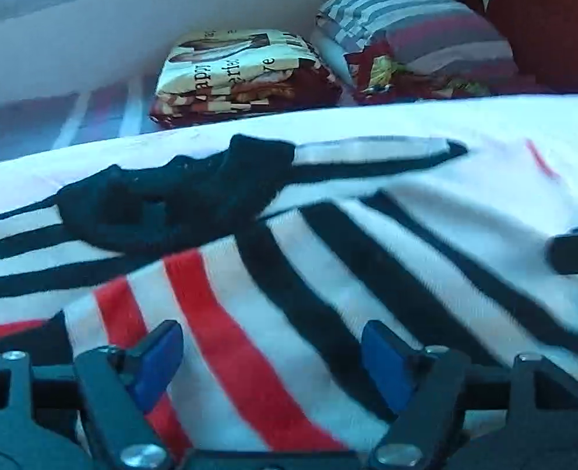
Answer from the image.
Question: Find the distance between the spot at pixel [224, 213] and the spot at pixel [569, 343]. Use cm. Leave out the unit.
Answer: 18.4

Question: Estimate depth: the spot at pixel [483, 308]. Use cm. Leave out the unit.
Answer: 15.9

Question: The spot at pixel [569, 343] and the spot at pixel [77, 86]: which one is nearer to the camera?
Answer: spot at pixel [569, 343]

